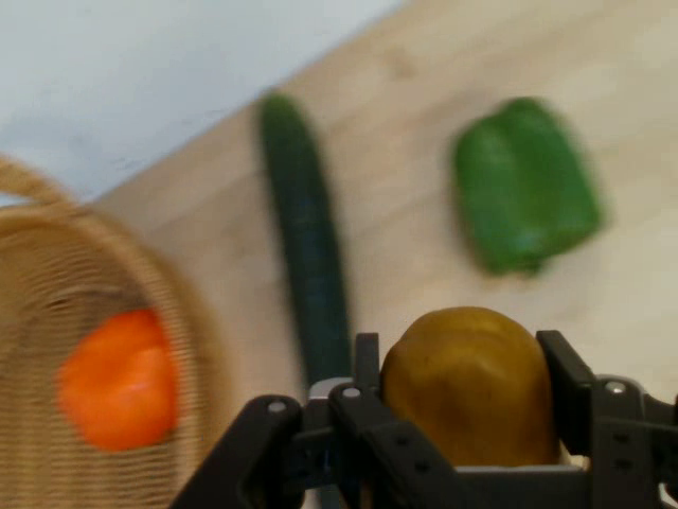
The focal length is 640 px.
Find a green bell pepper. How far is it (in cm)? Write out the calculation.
Location: (524, 200)
Edge pixels: (482, 118), (552, 257)
Size in the image = sqrt((552 - 482)^2 + (257 - 118)^2) = 156 px
True size: about 7.8 cm
Distance from the camera = focal length * true size / size in the image = 640 * 7.8 / 156 = 32.0 cm
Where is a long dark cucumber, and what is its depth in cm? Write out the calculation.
Location: (307, 255)
Edge pixels: (280, 241), (336, 231)
Size in the image = sqrt((336 - 280)^2 + (241 - 231)^2) = 57 px
True size: about 3.5 cm
Distance from the camera = focal length * true size / size in the image = 640 * 3.5 / 57 = 39.3 cm
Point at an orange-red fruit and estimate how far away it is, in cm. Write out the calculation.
Location: (119, 381)
Edge pixels: (106, 320), (129, 449)
Size in the image = sqrt((129 - 106)^2 + (449 - 320)^2) = 131 px
True size: about 7.6 cm
Distance from the camera = focal length * true size / size in the image = 640 * 7.6 / 131 = 37.1 cm
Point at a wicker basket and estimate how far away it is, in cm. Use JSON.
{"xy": [159, 286], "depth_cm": 34.7}
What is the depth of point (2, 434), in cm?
44.7
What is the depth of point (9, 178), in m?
0.350
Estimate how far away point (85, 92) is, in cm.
45.3
